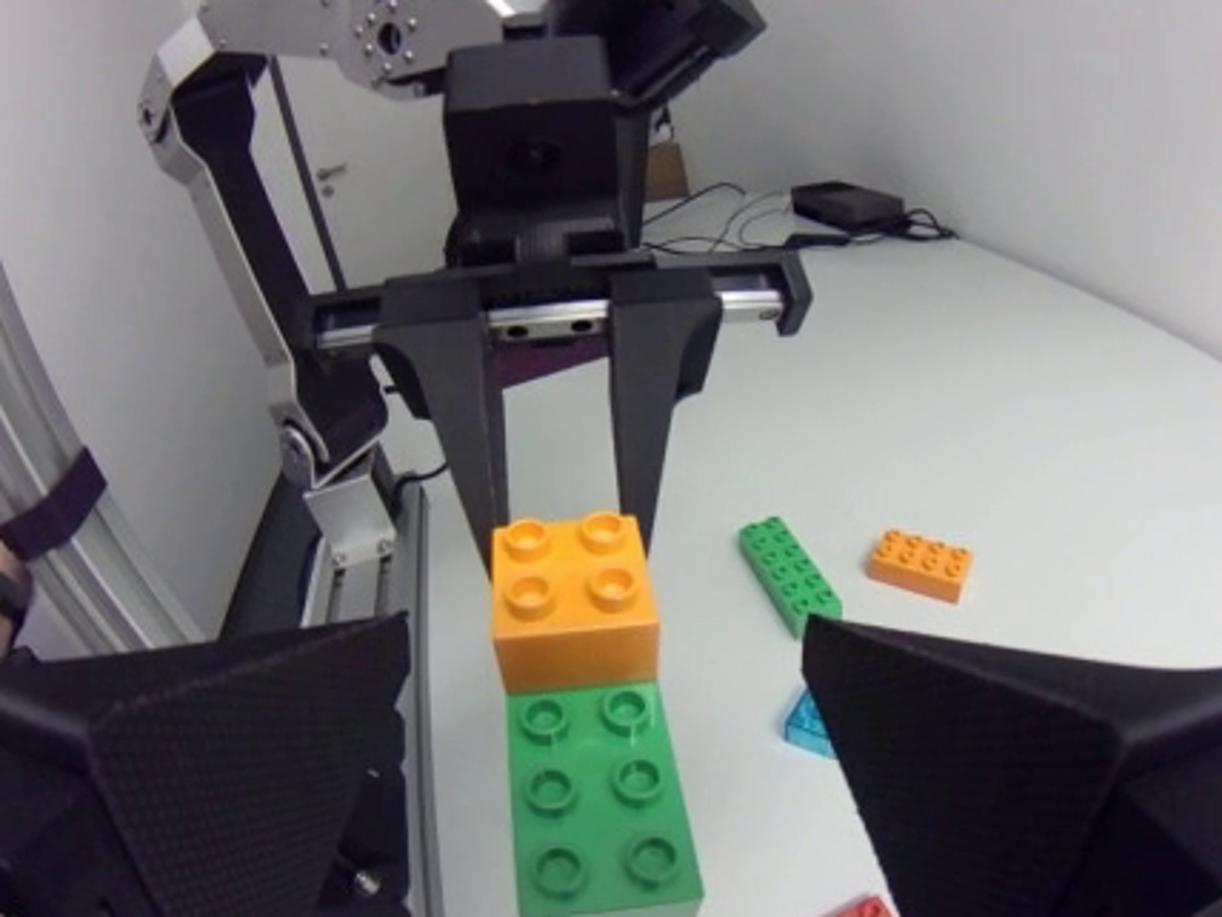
Set the gripper width for the orange brick @ (572,587): how wide is it, in centimetres? A rough figure will do. Number only. Answer: 3
How much distance separates the camera from the orange brick @ (572,587), in centimetres? A rough figure will do. Number only. Answer: 13
please estimate depth for the green brick @ (603,852)
(in centimetres) A rough figure will do. Number only. Answer: 10
